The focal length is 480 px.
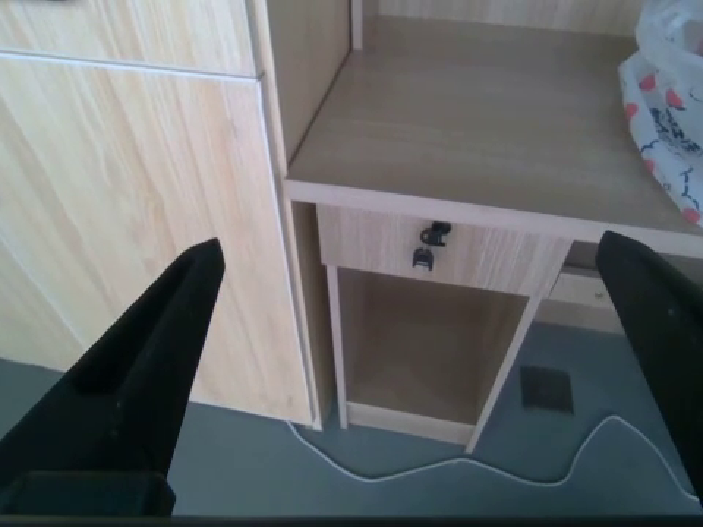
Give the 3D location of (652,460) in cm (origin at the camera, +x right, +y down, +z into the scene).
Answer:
(61.5, 40.3, 94.8)

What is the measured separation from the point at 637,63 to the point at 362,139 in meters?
0.319

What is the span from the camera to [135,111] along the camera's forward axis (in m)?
0.479

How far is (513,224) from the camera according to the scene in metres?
0.484

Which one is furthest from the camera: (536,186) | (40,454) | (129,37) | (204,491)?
(204,491)

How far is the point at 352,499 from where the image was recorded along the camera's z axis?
914 millimetres

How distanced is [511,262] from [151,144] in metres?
0.412

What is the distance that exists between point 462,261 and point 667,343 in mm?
460

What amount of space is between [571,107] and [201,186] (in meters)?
0.461

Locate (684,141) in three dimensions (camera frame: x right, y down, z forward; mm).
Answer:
(327, -120, 460)

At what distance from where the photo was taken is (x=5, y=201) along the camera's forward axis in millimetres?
617

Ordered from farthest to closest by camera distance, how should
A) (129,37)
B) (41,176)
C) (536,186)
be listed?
(41,176) → (536,186) → (129,37)

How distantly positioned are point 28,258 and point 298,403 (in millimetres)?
486

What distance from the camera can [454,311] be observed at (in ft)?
3.432

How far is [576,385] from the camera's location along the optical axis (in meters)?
1.049

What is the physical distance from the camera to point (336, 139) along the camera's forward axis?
0.551 m

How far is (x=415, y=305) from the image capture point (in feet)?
3.475

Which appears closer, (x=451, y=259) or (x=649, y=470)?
(x=451, y=259)

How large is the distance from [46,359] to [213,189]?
2.208 feet

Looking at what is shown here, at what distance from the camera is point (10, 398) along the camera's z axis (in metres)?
1.043

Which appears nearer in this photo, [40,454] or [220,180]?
[40,454]

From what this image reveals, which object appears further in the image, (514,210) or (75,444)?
(514,210)

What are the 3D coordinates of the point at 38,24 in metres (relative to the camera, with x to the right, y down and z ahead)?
(-0.278, -0.213, 0.432)
